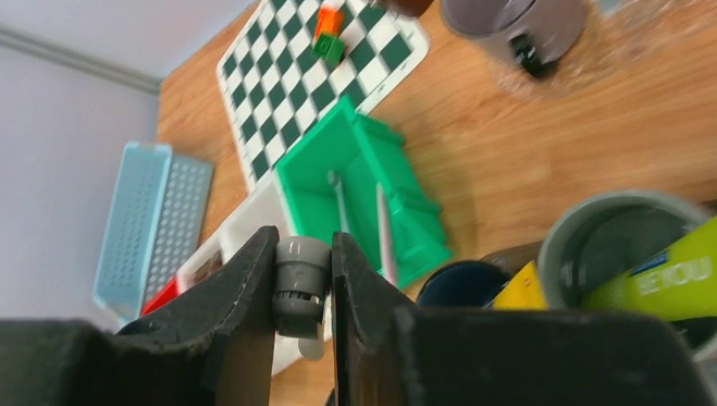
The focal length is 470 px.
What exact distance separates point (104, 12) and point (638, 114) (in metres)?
0.82

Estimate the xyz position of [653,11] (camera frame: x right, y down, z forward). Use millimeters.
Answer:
(220, -144, 358)

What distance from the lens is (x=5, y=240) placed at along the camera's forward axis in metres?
0.75

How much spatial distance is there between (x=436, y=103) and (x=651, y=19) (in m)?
0.19

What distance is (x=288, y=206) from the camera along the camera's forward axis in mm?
488

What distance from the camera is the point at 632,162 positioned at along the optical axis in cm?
35.7

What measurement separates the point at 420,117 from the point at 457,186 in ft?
0.30

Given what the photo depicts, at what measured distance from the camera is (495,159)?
431 millimetres

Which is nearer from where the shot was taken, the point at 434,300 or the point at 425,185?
the point at 434,300

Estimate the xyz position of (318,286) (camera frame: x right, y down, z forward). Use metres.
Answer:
(-0.011, 0.022, 0.124)

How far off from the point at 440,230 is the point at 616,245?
0.564 feet

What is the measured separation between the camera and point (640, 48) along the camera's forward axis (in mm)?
363

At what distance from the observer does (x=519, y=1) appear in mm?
409

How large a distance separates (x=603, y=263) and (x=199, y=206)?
61.1 centimetres

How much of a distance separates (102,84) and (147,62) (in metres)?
0.10

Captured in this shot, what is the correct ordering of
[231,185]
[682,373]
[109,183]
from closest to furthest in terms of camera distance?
[682,373] < [231,185] < [109,183]

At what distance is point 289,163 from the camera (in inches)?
19.74

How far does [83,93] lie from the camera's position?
89.2cm

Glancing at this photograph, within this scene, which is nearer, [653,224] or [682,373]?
[682,373]

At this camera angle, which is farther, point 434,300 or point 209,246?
point 209,246

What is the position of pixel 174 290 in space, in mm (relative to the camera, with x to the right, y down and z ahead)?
(-271, 128, 673)

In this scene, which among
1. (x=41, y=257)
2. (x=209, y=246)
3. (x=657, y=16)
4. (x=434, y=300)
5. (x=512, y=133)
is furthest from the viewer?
(x=41, y=257)

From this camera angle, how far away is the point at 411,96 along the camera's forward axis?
0.51 m
